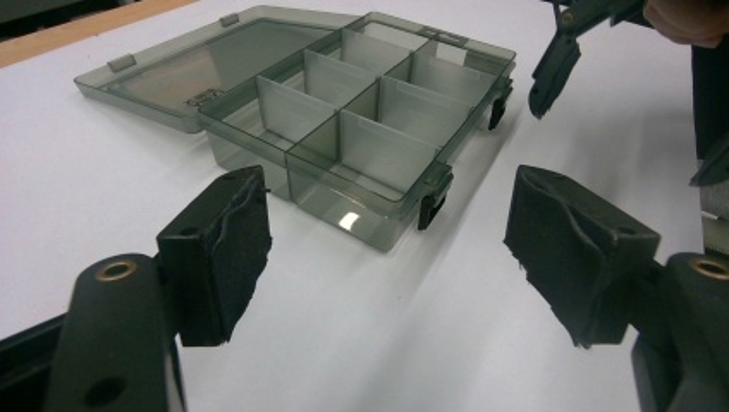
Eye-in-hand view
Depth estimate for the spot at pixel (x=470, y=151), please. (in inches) 10.4 inches
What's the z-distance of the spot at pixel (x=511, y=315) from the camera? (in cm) 17.9 centimeters
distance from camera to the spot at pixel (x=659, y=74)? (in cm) 37.6 centimeters
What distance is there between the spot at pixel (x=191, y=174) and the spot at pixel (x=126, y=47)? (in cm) 19.7 centimeters
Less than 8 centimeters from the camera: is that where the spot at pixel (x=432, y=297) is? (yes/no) No
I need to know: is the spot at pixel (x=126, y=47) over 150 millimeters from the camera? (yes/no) Yes
